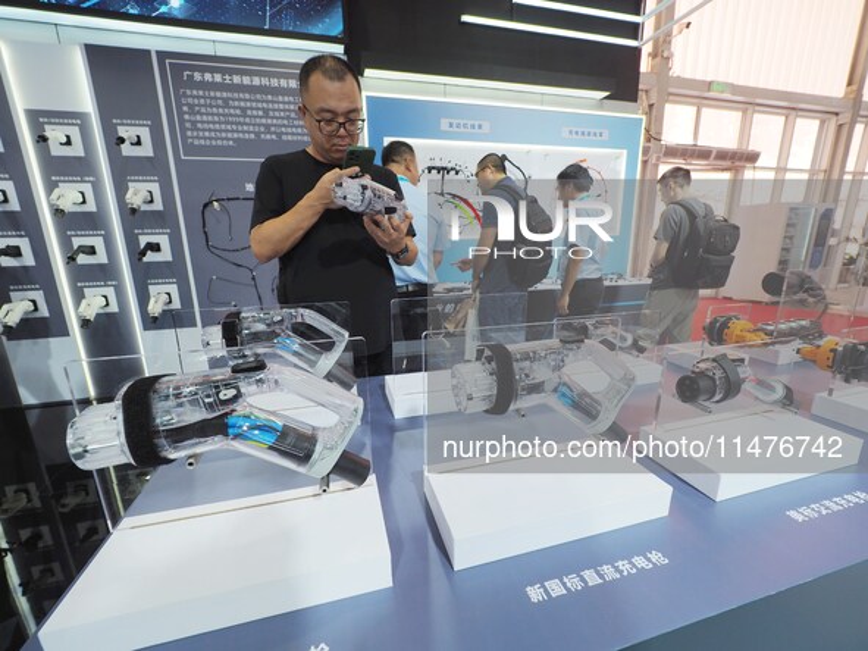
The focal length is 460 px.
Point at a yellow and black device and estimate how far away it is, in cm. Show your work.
Pixel: (760, 331)
Opposite edges: (705, 329), (824, 334)
Apparent span = sqrt((824 - 705)^2 + (334 - 329)^2) = 119 px
True span ≈ 31.9 cm
Distance from the camera = focal length * true span / apparent span = 460 * 31.9 / 119 = 123.3 cm
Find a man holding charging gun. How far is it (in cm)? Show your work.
Pixel: (326, 225)
Opposite edges: (306, 63), (367, 372)
Apparent span = sqrt((367 - 306)^2 + (372 - 63)^2) = 315 px
True span ≈ 78.8 cm
Distance from the camera = focal length * true span / apparent span = 460 * 78.8 / 315 = 115.1 cm
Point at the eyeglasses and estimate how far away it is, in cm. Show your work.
Pixel: (337, 124)
Opposite edges: (306, 112), (363, 128)
Apparent span = sqrt((363 - 306)^2 + (128 - 112)^2) = 59 px
True span ≈ 14.2 cm
Distance from the camera = focal length * true span / apparent span = 460 * 14.2 / 59 = 110.7 cm
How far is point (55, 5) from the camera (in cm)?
184.2
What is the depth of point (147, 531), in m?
0.689
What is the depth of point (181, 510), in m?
0.720
